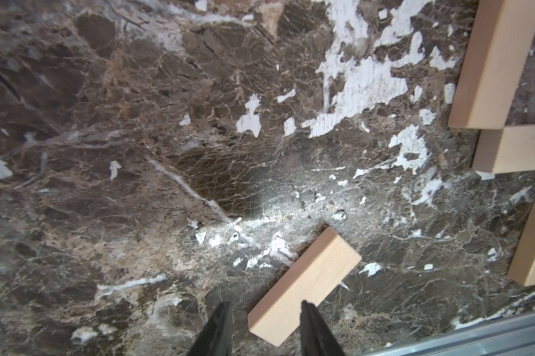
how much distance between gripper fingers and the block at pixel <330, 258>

About 2.6 in.

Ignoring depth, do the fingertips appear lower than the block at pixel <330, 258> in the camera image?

Yes.

